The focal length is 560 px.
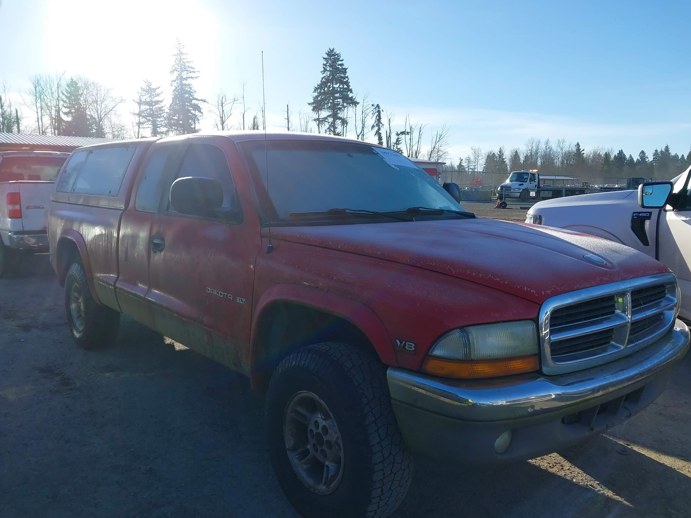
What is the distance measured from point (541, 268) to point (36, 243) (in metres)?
8.16

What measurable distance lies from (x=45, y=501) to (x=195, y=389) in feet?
5.22

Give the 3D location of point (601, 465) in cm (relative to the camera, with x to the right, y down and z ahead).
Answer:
(151, 122, 326)

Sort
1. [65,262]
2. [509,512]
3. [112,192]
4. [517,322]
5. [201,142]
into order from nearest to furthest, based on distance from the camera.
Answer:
[517,322] < [509,512] < [201,142] < [112,192] < [65,262]

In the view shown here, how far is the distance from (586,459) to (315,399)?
1.84 m

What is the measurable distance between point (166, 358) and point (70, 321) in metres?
1.13

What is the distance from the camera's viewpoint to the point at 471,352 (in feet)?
6.90

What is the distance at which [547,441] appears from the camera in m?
2.22

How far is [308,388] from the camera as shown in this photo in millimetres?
2542

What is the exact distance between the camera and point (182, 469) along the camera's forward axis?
3.18 m

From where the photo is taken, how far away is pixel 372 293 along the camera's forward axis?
7.66ft

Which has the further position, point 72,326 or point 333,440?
point 72,326

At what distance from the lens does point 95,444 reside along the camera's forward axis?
3.46 meters

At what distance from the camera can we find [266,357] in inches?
121

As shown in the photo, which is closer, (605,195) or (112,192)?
(112,192)

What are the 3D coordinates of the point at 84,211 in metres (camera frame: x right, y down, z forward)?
(-2.38, -0.43, 5.09)

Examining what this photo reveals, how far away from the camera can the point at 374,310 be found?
2.30 metres

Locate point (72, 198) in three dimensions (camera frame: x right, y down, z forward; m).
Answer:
(-2.67, -0.59, 5.47)

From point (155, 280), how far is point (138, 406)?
95cm

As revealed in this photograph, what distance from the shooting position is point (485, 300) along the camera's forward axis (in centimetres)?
215

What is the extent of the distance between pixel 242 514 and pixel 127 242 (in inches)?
93.0

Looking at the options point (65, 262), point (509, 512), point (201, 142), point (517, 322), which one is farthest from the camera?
point (65, 262)
